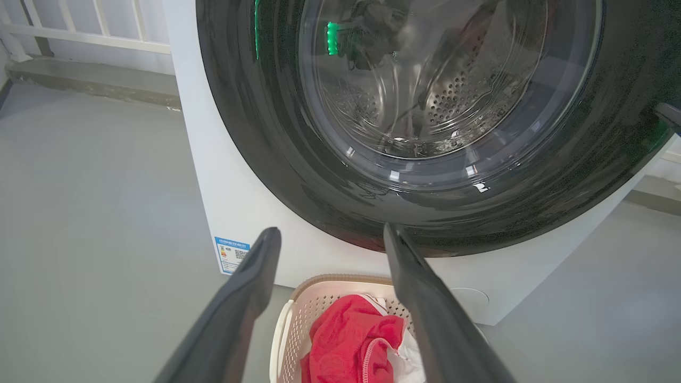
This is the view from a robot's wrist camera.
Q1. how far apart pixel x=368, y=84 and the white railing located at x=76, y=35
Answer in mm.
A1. 1212 mm.

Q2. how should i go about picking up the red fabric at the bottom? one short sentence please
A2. pinch a loose fold of it between the fingers and lift it up gently so it doesn't snag on the rim.

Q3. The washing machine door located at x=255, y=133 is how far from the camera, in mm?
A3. 287 mm.

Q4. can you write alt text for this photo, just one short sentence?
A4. two dark gripper fingers reach over a basket of red and white laundry in front of a white front-loading washing machine.

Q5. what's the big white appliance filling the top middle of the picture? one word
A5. washer

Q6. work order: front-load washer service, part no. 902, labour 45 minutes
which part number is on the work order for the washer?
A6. part no. 902

